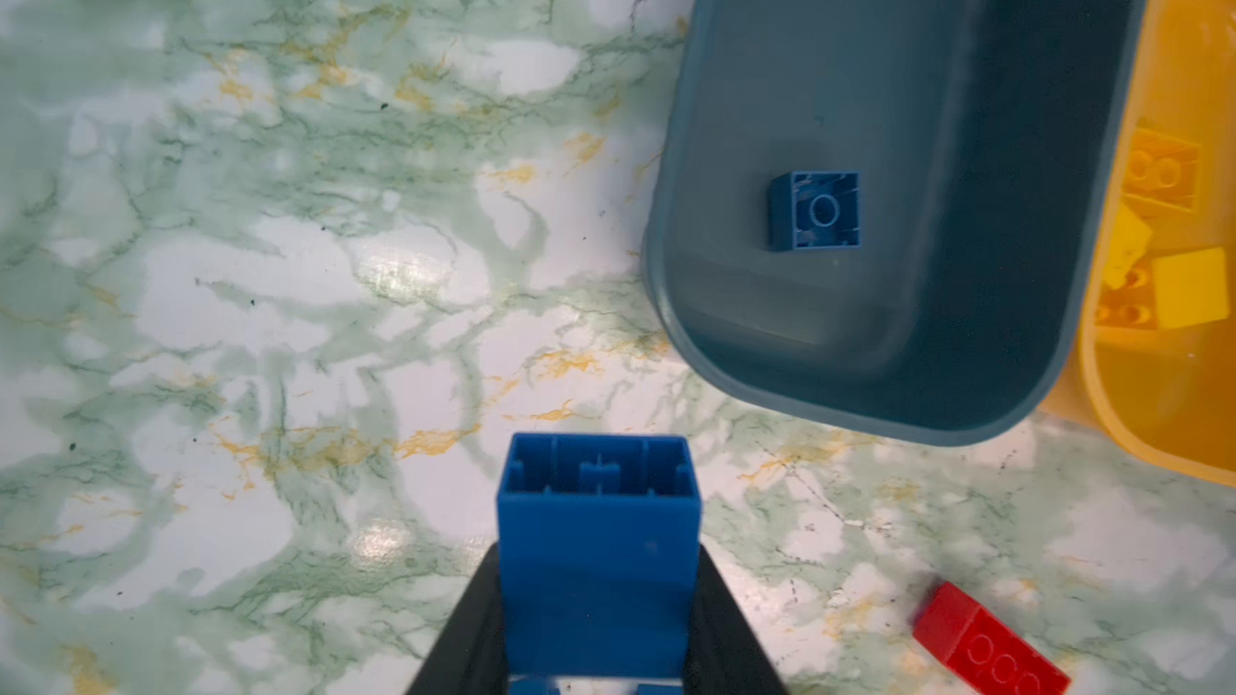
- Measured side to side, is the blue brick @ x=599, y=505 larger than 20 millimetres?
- Yes
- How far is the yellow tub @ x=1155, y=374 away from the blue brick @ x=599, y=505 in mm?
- About 349 millimetres
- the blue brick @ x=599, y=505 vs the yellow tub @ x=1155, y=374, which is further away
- The yellow tub
